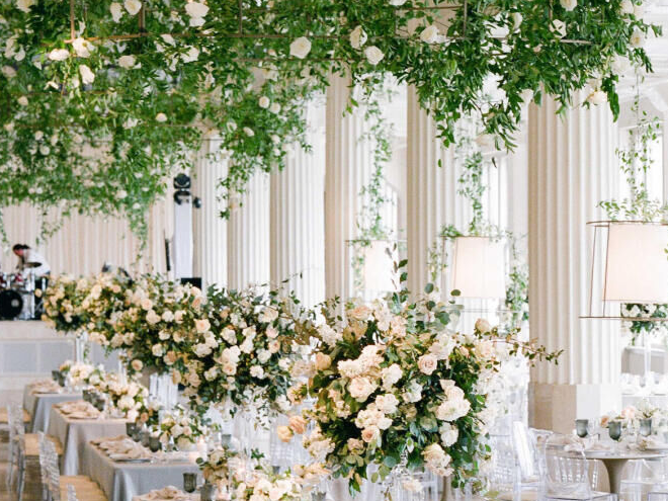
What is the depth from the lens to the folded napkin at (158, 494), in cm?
807.8
